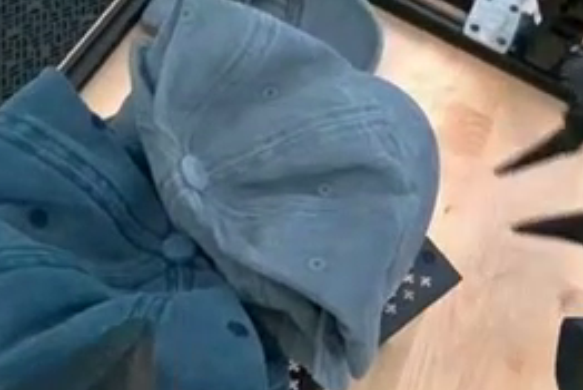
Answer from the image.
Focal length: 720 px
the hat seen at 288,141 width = 171 mm
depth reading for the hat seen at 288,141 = 344 mm
